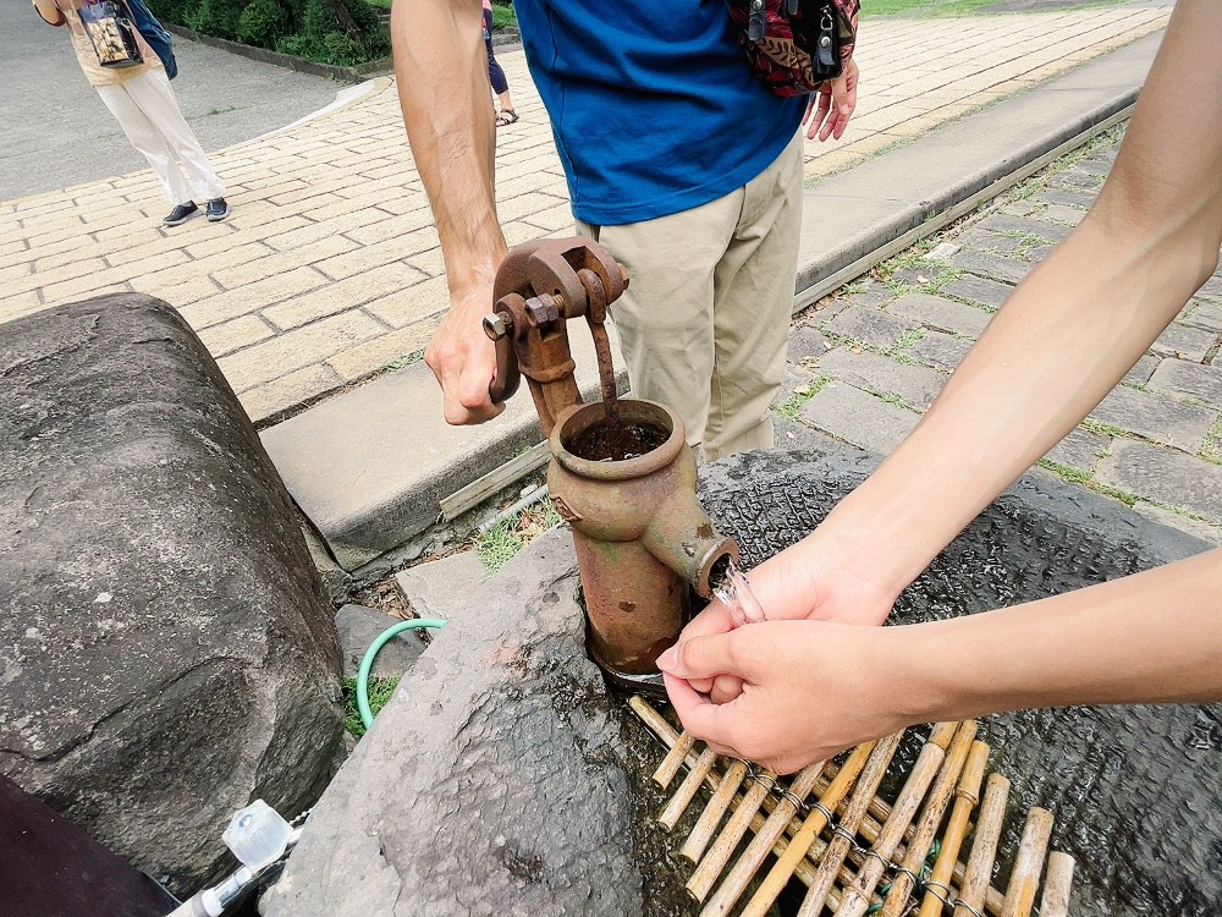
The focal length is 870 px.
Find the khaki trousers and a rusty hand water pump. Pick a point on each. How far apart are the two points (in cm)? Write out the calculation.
Khaki trousers: pixel (714, 306), depth ≈ 138.4 cm
Rusty hand water pump: pixel (605, 459), depth ≈ 81.9 cm
Difference in the image plane ≈ 29.4 cm
Depth difference = 138.4 - 81.9 = 56.5 cm
Straight-line distance = √(difference in the image plane² + depth difference²) = √(29.4² + 56.5²) = 63.7 cm
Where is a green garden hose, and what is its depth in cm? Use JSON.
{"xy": [374, 654], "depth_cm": 132.0}
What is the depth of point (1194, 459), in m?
1.522
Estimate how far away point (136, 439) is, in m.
1.144
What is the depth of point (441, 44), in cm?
106.2
